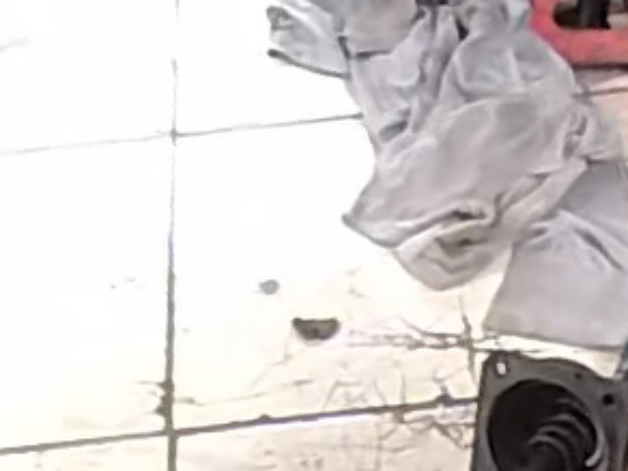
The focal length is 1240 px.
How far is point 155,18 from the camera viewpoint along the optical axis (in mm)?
1369

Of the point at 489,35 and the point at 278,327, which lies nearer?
the point at 278,327

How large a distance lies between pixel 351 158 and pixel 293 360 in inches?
9.86

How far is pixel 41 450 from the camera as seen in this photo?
2.786ft

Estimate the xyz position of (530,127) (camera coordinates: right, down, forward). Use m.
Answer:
(0.181, -0.090, 1.042)

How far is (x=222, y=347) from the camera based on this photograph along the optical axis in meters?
0.93

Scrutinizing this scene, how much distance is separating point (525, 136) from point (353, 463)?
348mm

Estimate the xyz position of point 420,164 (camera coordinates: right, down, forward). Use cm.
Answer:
(8.9, -5.9, 103.8)

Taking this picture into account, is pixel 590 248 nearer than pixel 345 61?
Yes

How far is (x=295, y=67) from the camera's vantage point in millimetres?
1242

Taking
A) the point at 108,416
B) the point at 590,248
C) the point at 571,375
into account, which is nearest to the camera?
the point at 571,375

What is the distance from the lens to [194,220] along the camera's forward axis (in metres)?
1.07

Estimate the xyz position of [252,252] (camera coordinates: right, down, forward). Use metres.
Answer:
(-0.050, 0.014, 1.012)

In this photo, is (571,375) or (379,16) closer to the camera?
(571,375)

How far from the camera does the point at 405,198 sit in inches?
40.38

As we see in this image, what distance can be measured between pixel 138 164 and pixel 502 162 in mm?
345

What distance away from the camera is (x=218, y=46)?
4.229 ft

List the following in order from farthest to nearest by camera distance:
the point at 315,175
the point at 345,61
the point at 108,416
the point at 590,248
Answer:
the point at 345,61 > the point at 315,175 > the point at 590,248 > the point at 108,416

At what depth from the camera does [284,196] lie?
107.6 centimetres

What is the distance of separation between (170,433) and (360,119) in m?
0.41

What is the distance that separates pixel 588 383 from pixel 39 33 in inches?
31.62

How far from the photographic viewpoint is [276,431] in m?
0.86

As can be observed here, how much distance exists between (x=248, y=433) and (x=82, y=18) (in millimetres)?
661
